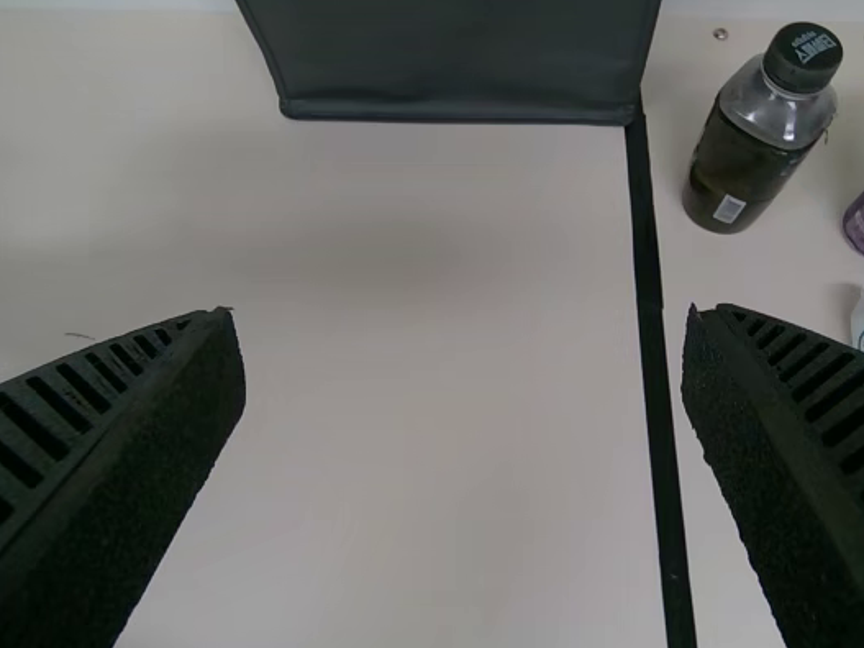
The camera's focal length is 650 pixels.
Along the image's vertical axis, the black strip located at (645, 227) is displaced from the dark bottle in this direction: down.
For horizontal centring in the image, the dark bottle has to move to the left.
The direction the black strip must move sideways to be horizontally centred in the image is left.
